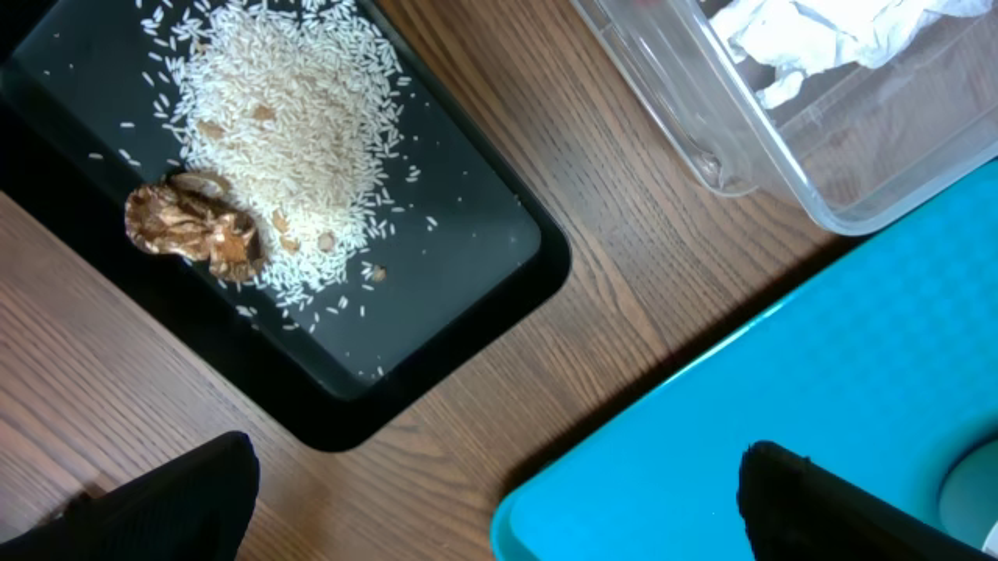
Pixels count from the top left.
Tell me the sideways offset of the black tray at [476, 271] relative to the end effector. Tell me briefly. Just about 1.5 cm to the left.
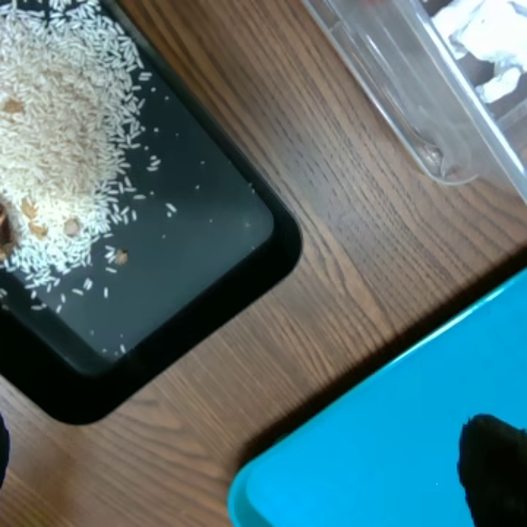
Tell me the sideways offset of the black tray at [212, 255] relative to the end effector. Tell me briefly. Just about 1.5 cm to the left.
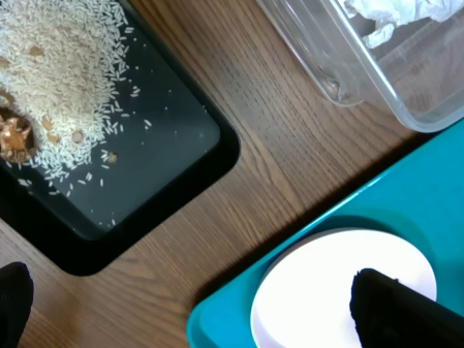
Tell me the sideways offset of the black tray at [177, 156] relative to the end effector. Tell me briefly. Just about 1.5 cm to the left.
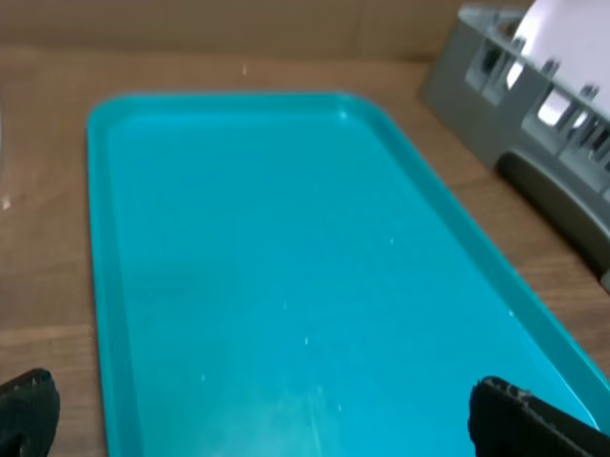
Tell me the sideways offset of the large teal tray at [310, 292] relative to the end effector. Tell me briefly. Just about 3.1 cm to the right.
